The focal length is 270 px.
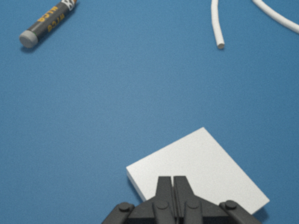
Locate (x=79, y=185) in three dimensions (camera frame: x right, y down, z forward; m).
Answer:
(-0.040, 0.042, 0.157)

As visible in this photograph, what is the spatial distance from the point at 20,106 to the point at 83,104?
4.4 cm

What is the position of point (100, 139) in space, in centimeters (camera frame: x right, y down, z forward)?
(-3.2, 1.8, 17.7)

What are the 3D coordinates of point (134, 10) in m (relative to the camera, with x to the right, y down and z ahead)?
(-0.016, -0.104, 0.279)

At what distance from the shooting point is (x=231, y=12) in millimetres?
284

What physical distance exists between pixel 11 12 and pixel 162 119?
0.192m

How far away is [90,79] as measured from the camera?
212 mm

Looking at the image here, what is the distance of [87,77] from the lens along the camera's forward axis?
213 mm

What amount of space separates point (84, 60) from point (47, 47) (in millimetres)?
37

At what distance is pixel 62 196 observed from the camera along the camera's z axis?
0.500ft

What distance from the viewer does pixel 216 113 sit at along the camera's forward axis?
196mm

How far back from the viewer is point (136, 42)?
245mm

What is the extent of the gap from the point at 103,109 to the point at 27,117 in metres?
0.052

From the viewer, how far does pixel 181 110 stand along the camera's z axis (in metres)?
0.197

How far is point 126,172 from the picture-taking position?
6.29 inches

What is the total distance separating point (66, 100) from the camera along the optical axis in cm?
19.7
